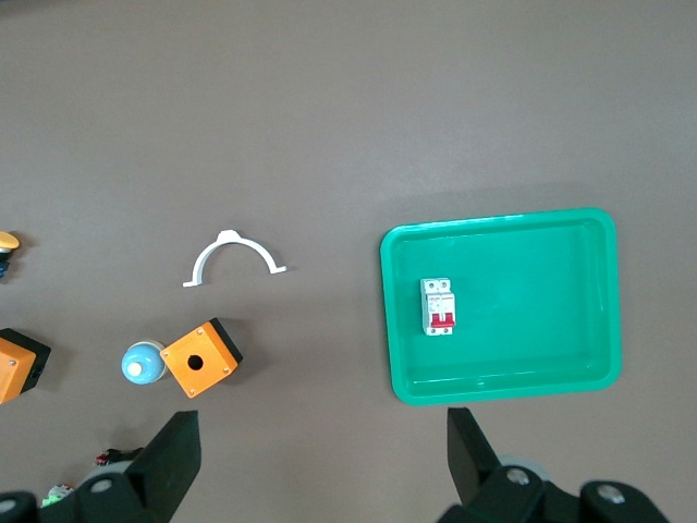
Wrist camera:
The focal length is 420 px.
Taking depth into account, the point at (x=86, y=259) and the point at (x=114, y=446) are 295 mm apart.
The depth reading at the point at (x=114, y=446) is 656 mm.
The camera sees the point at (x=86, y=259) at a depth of 633 mm.
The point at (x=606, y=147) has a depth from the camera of 607 mm.
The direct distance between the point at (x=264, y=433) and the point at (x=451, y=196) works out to 458 mm.
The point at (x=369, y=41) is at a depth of 601 mm.
